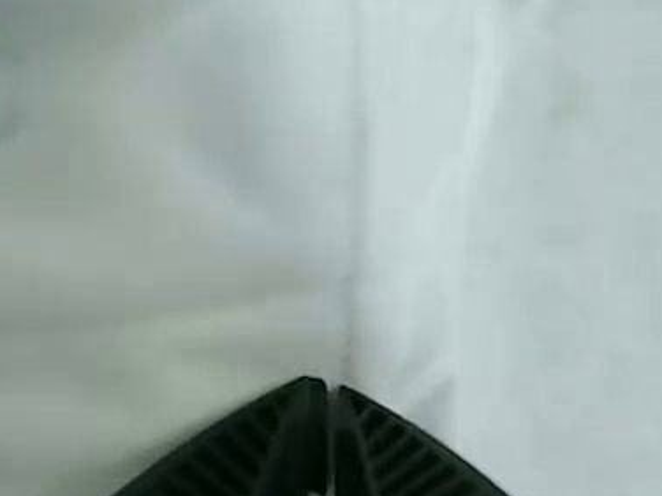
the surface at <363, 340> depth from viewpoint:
13.2 cm
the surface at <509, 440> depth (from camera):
13.2 cm
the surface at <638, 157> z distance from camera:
12.8 cm
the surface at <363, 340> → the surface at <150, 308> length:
3.6 cm
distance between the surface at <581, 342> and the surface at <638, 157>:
3.2 cm
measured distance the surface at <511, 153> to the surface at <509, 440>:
4.8 cm
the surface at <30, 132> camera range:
13.2 cm
